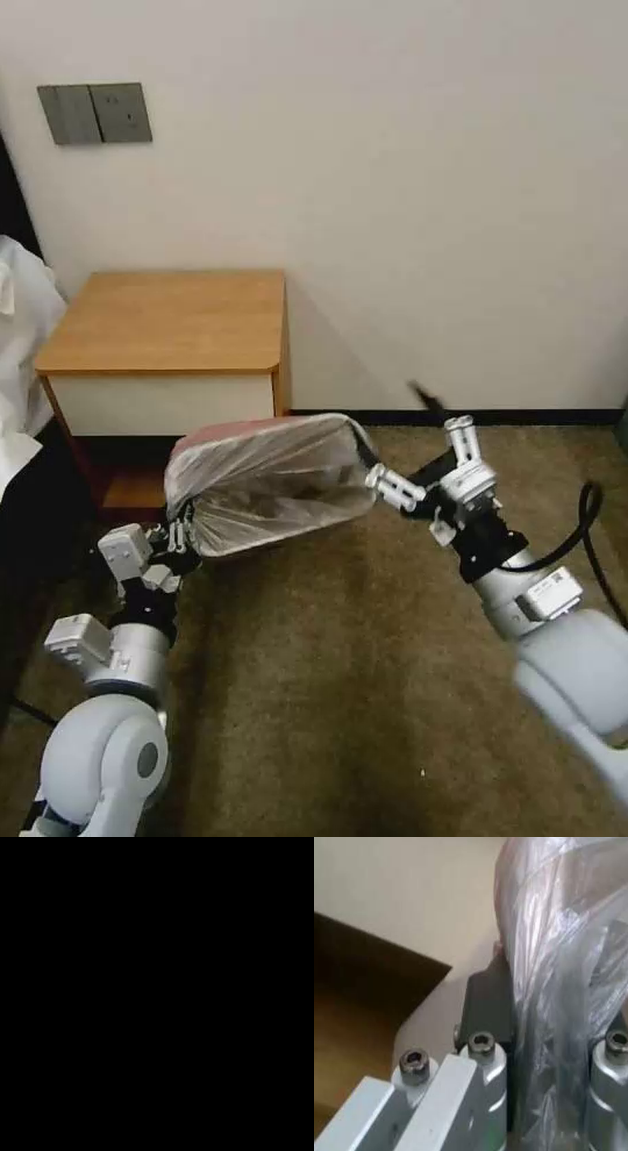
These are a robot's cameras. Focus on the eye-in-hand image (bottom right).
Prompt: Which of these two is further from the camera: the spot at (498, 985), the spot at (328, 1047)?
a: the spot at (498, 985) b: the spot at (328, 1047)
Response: b

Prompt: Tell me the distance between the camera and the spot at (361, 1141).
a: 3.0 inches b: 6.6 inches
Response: a

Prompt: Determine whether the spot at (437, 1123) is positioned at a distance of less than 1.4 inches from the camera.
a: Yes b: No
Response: b

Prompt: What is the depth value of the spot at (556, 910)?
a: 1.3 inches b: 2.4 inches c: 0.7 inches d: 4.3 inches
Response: d

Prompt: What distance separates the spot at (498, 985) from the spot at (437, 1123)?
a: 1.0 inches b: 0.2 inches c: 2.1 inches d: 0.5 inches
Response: c

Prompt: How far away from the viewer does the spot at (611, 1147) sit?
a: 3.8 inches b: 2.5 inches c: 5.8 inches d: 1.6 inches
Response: a

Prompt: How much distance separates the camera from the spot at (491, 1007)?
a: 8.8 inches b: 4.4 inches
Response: b

